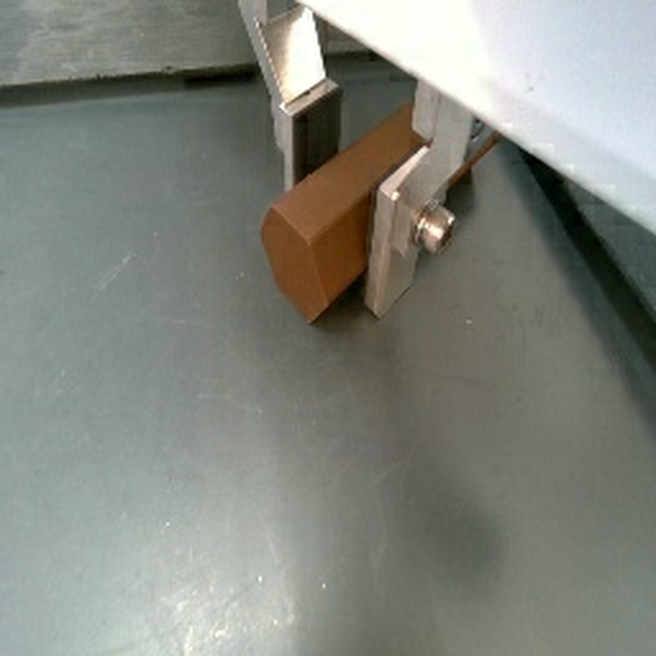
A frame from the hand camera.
Taking depth into account, what's the distance between point column 172, row 462 and point column 155, row 172? I need it in cm.
=> 10.3 centimeters
From where the camera stands, is point column 426, row 308 or point column 242, row 470 closer?
=> Point column 242, row 470
What depth would a depth sensor at the camera report for point column 155, row 172? I need it in cm.
=> 17.3 centimeters
Depth-wise, which is further back, point column 196, row 129 or point column 172, row 462?
=> Point column 196, row 129
How far off is point column 319, row 465 from whoever took this picture? I need it in cm.
=> 11.5 centimeters
Find the real distance, not the image one, between point column 339, row 457 and point column 196, row 129. I need it in cm.
=> 13.9 centimeters
How far does the camera sit from point column 339, row 457? I need it in cm.
=> 11.6 centimeters
Measure how far point column 319, row 465 and point column 242, row 470 are from each other. I need it in cm.
=> 2.2 centimeters
